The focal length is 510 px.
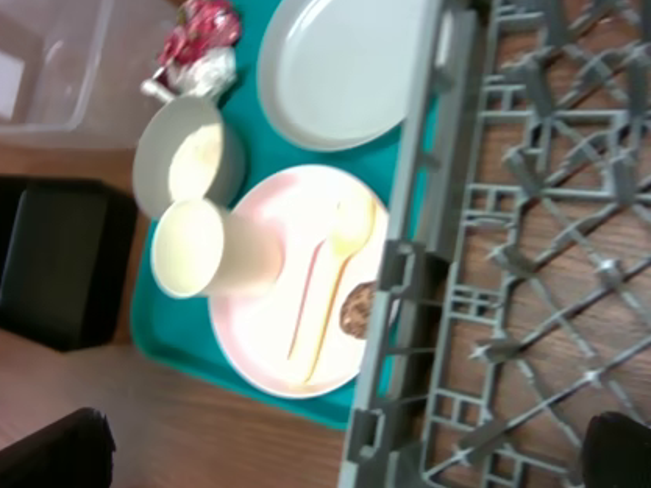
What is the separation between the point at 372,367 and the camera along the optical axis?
10.87 inches

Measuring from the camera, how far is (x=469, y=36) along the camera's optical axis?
1.058 feet

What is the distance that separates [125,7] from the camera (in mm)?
506

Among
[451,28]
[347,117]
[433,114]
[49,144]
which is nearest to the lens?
[451,28]

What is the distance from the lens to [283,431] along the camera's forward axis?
420 millimetres

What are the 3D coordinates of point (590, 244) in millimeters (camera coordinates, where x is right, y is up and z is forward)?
(166, 0, 308)

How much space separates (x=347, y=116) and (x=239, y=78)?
143mm

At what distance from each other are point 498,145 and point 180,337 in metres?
0.340

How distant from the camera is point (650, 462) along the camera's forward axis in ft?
0.238

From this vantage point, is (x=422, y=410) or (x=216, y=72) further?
(x=216, y=72)

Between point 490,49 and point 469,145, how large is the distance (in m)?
0.075

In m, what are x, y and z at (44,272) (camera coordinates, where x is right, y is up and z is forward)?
(-0.349, -0.035, 0.641)

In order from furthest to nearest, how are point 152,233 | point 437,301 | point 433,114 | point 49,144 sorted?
point 49,144, point 152,233, point 433,114, point 437,301

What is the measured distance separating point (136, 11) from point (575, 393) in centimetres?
52.0

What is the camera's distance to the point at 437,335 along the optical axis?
1.138ft

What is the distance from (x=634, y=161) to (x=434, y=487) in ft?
0.794

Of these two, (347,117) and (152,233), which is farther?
(152,233)

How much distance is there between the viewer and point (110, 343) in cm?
55.7

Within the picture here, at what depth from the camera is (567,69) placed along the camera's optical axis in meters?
0.335

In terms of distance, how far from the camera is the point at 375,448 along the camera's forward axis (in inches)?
11.31

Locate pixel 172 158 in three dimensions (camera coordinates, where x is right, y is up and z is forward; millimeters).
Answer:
(-155, 88, 525)

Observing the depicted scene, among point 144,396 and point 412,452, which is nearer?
point 412,452
